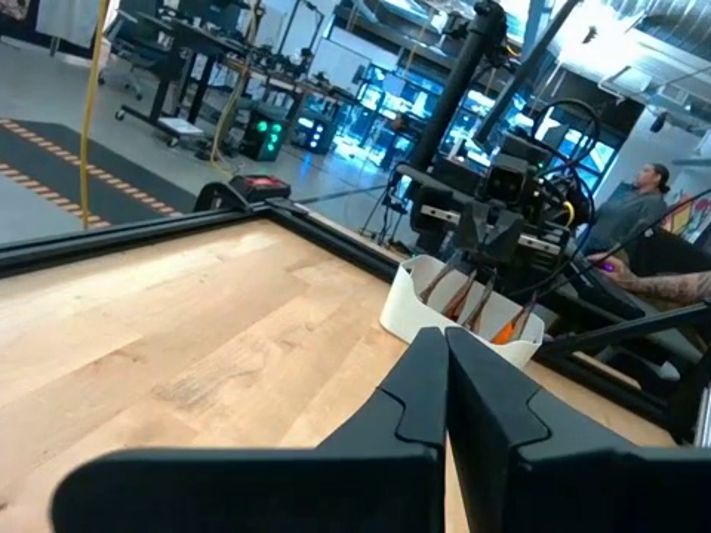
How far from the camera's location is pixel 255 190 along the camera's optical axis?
0.80 meters

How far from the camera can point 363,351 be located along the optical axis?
0.52 m

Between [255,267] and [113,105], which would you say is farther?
[113,105]

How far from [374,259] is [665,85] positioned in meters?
4.94

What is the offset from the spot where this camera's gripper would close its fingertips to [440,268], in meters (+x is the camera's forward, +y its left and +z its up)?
(0.585, -0.106, 0.017)

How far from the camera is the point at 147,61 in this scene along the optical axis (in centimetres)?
434.6

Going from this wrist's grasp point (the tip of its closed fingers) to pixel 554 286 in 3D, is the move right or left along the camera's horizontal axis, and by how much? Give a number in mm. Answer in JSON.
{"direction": "right", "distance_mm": 403}

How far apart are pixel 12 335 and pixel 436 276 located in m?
0.48

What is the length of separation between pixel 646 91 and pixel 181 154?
4.41 metres

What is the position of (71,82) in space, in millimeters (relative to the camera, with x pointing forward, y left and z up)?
(4638, 2616, 1708)

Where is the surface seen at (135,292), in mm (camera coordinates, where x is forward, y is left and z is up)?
(444, 196, -23)

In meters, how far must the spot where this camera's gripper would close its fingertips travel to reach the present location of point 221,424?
0.27

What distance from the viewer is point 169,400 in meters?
0.34

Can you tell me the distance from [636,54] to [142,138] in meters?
4.54

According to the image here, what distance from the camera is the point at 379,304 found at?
67.4 cm

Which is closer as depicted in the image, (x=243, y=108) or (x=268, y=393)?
(x=268, y=393)

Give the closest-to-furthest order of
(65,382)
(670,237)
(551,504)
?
1. (551,504)
2. (65,382)
3. (670,237)

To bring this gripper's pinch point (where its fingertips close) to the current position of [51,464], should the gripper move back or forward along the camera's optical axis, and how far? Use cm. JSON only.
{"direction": "forward", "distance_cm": 15.5}

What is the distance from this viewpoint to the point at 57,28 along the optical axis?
4.91 metres

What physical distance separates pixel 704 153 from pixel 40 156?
5526 millimetres

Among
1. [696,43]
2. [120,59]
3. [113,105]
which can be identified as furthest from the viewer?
[120,59]

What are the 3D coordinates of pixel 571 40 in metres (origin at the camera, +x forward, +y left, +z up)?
(4.575, -2.126, 2.228)

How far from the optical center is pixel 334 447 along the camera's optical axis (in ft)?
0.18

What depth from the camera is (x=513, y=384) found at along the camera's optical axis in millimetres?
73

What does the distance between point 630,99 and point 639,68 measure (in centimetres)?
30.3

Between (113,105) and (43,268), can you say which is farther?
(113,105)

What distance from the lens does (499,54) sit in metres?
1.09
